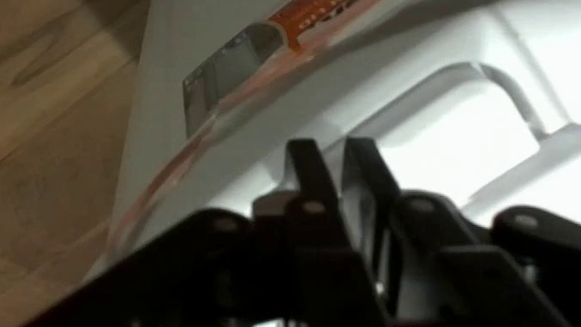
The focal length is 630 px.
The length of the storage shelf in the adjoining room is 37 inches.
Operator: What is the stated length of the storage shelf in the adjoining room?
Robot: The storage shelf is 37 inches long.
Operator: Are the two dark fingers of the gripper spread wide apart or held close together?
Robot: Close together, nearly closed
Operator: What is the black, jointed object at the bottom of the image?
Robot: A robotic gripper
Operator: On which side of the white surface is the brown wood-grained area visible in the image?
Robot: To its left
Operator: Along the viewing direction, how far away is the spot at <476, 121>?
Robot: Around 6.9 in
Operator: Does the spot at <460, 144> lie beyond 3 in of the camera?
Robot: Yep
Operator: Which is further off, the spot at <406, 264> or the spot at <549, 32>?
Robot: The spot at <549, 32>
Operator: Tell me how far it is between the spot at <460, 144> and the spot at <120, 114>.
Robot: Around 24.4 in
